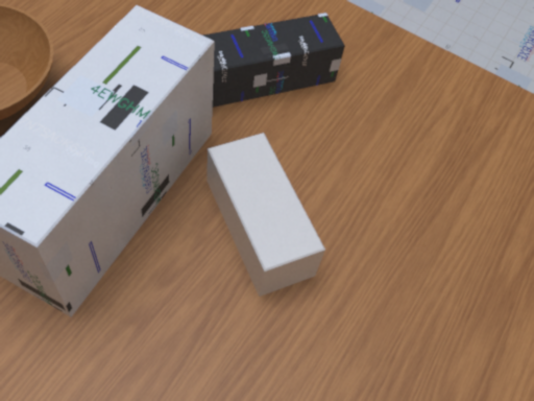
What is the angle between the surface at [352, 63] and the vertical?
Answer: 90 degrees
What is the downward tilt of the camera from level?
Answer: 58 degrees
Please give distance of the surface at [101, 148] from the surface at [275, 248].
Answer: 9.2 centimeters
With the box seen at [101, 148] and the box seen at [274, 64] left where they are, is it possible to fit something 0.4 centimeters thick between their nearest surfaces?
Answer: yes
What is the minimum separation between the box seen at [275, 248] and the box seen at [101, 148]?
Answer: 1.5 centimeters
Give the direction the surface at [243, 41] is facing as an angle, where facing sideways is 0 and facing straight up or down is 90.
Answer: 90 degrees
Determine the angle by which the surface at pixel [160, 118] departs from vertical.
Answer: 0 degrees
